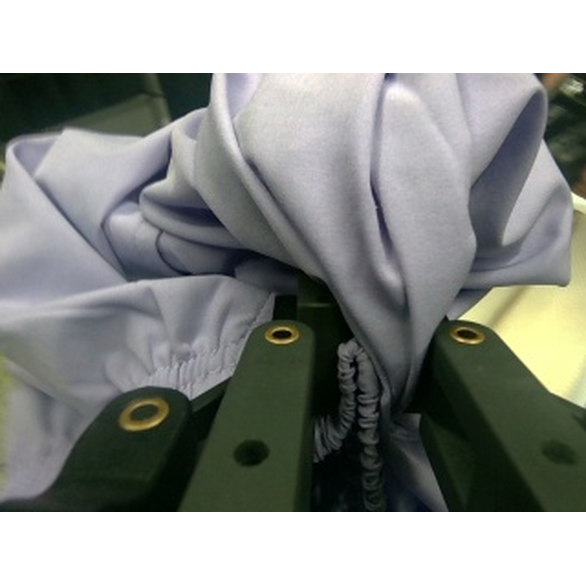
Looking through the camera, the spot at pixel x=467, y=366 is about 6.6cm away.
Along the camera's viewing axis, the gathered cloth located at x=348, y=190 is 7.6cm out.
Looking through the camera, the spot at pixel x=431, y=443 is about 7.8cm away.
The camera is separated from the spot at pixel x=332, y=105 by 7.5cm.
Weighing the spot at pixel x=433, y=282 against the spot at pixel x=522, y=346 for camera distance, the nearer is the spot at pixel x=433, y=282.
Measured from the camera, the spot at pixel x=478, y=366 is 6.6cm away.
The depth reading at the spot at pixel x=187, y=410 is 6.2cm.
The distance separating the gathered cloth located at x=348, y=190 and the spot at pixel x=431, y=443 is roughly 5.3cm.
